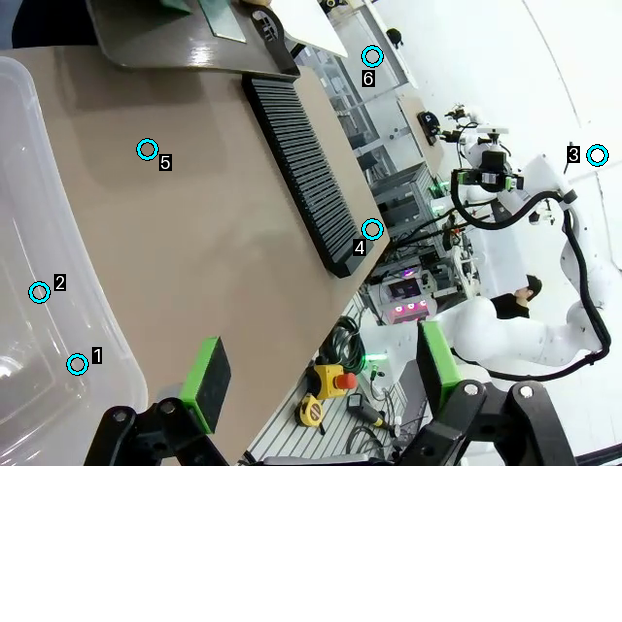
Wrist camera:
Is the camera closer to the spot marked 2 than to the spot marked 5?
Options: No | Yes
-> Yes
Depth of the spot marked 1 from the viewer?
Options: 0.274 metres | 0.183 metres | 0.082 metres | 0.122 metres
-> 0.274 metres
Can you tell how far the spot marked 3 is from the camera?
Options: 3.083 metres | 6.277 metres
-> 3.083 metres
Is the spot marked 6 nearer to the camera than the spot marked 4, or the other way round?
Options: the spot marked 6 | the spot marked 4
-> the spot marked 4
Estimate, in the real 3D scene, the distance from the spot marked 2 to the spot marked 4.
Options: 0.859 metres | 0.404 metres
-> 0.859 metres
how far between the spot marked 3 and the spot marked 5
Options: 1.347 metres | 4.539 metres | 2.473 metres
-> 4.539 metres
